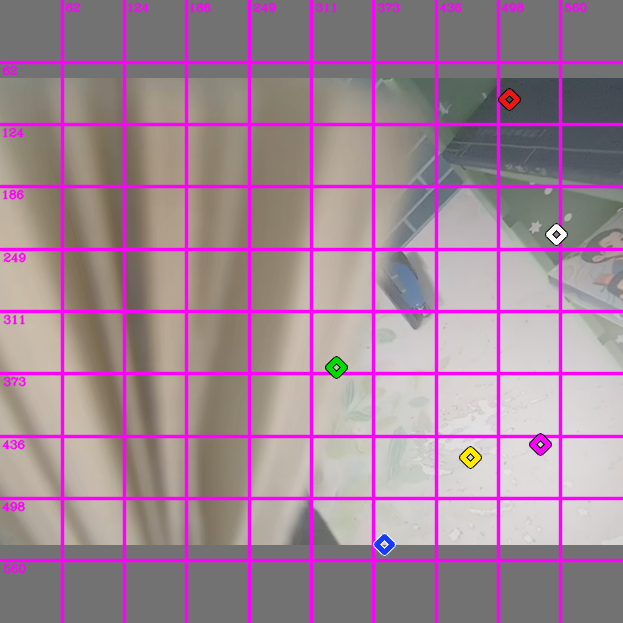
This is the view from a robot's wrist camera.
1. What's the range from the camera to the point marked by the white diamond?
Roughly 374 millimetres.
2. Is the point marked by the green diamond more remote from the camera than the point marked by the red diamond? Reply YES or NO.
NO.
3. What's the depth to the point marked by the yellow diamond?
Roughly 498 millimetres.
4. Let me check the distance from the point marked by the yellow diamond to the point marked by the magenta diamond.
Roughly 65 millimetres.
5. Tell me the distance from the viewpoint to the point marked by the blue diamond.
Roughly 502 millimetres.
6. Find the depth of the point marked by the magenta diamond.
Roughly 465 millimetres.
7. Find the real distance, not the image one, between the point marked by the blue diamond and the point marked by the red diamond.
Roughly 428 millimetres.
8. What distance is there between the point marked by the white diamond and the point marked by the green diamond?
Roughly 362 millimetres.
